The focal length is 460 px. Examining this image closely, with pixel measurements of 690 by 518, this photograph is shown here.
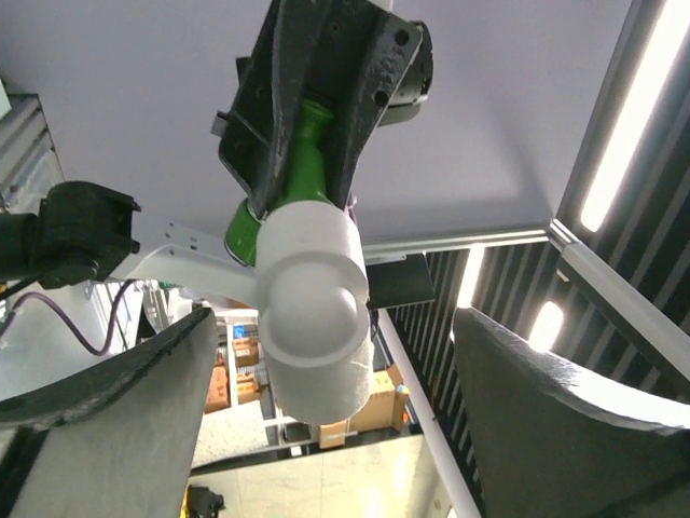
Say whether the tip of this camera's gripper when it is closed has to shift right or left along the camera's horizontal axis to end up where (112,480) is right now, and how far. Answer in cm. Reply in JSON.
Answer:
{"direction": "left", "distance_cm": 3.6}

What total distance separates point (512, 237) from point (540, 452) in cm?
96.6

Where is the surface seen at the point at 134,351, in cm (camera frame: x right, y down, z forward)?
(-4.8, 2.1, 10.4)

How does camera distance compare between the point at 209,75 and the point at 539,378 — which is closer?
the point at 539,378

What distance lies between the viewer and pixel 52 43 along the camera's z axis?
606 mm

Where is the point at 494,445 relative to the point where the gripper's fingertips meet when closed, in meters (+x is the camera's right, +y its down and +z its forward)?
(0.038, 0.024, -0.044)

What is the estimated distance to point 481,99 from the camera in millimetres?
786

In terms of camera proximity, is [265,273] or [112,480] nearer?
[112,480]

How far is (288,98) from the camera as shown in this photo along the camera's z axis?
0.201m

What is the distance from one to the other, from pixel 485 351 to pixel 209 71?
2.218 feet

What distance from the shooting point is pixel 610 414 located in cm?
6.6

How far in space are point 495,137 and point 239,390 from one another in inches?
153.47

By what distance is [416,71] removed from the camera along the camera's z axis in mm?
322

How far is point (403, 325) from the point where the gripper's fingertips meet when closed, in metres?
4.880

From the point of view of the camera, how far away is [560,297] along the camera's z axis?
2806mm

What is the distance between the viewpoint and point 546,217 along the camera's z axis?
0.998 metres

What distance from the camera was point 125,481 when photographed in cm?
8.2

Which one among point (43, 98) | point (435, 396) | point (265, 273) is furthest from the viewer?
point (435, 396)

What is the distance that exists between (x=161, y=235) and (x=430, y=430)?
421.2 cm

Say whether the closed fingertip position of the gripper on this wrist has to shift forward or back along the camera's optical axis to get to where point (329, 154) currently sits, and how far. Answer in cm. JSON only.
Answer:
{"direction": "forward", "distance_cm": 6.6}

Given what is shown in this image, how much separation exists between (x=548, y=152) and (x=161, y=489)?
36.89 inches

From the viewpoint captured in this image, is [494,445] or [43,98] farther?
[43,98]

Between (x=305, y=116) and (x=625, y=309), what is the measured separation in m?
0.729

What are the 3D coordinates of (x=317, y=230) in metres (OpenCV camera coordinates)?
(-0.009, -0.009, 0.144)

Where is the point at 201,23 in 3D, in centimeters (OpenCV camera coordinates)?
(-19.9, -32.5, 63.5)

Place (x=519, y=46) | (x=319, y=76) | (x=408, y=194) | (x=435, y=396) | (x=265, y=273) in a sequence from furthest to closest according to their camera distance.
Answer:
(x=435, y=396), (x=408, y=194), (x=519, y=46), (x=319, y=76), (x=265, y=273)

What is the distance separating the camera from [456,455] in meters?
4.079
